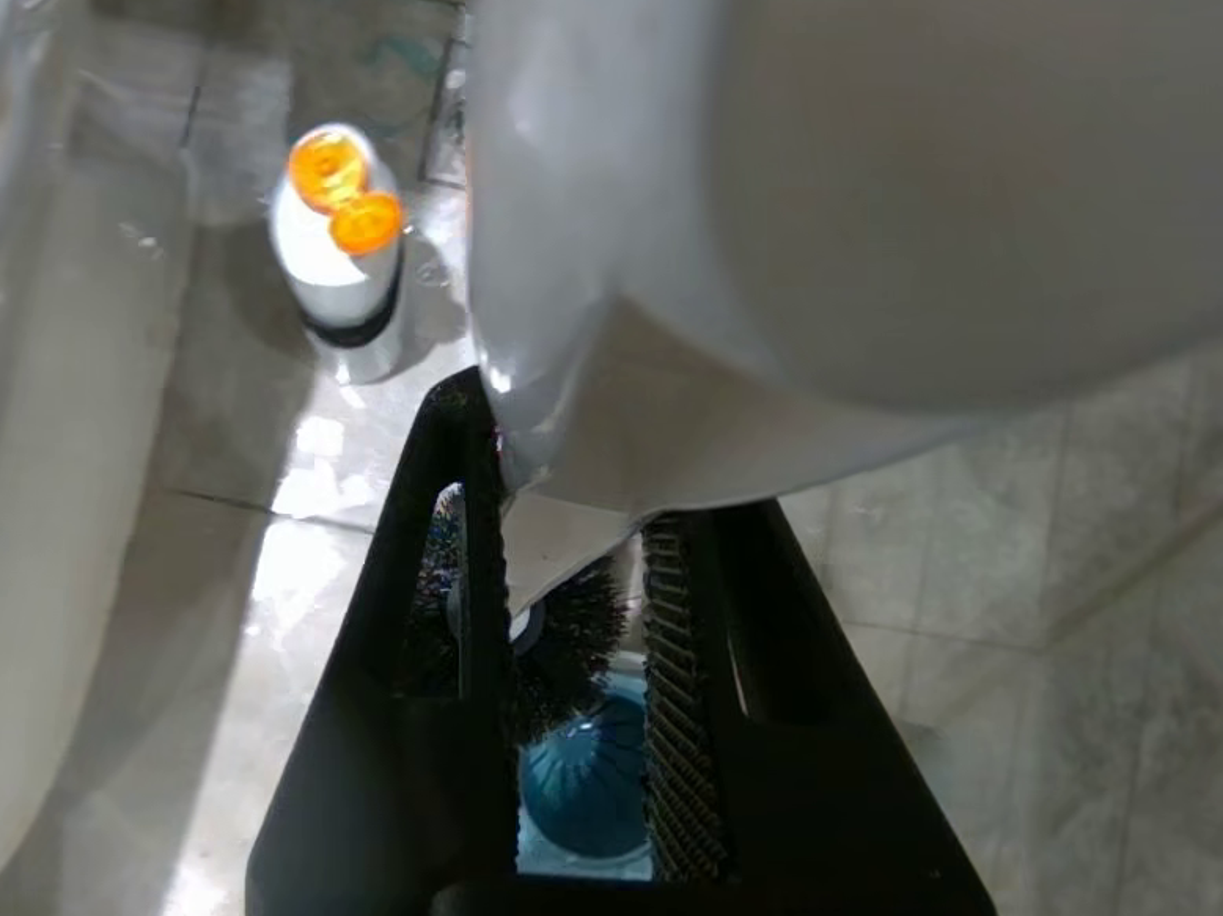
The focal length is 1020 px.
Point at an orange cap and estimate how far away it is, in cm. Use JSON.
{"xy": [329, 165], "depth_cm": 41.6}
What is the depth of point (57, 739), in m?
0.624
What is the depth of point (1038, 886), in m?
0.650
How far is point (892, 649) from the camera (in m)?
0.663
